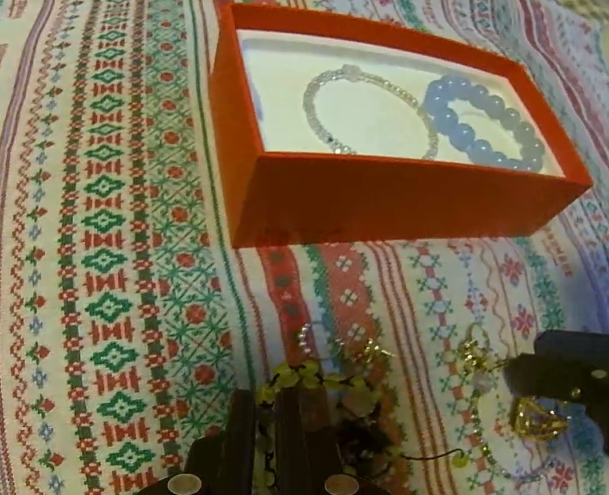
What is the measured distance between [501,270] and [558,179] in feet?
0.191

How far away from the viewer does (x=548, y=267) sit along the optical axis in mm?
215

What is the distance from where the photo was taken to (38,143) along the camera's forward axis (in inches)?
6.19

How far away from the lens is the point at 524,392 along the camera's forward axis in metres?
0.169

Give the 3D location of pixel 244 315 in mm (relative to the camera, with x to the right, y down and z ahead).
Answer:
(-23, 26, 156)

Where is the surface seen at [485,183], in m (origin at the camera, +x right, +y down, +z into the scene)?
(0.076, -0.028, 0.161)

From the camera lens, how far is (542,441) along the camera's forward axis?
0.167m

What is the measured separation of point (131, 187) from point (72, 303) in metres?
0.055

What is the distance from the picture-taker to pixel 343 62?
184 mm

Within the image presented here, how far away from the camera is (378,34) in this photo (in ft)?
0.623

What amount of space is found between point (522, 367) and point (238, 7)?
211 millimetres

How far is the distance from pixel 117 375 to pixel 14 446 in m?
0.049

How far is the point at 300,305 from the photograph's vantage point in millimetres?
165

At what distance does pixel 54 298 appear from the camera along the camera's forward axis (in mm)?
135

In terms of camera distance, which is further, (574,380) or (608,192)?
(608,192)

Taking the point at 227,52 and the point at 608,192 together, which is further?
the point at 608,192

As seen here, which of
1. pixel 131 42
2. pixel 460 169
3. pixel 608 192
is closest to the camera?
pixel 460 169

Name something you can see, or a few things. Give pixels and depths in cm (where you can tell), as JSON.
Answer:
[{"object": "blue bead bracelet", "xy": [482, 129]}, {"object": "clear bead bracelet", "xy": [327, 94]}, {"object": "red box", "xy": [391, 203], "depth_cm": 16.3}, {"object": "yellow-green bead bracelet", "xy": [310, 378]}, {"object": "gold pendant", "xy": [536, 416], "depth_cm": 16.9}]
